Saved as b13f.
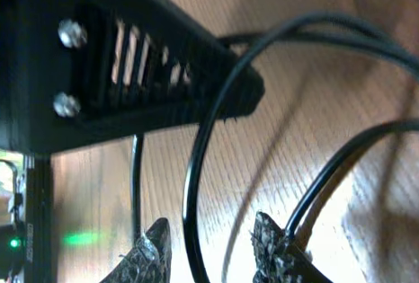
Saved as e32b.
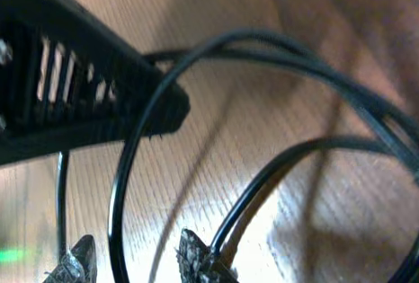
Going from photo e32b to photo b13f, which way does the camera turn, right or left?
Left.
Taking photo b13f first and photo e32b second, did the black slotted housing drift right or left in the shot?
Left.
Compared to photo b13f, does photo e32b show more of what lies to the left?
No.
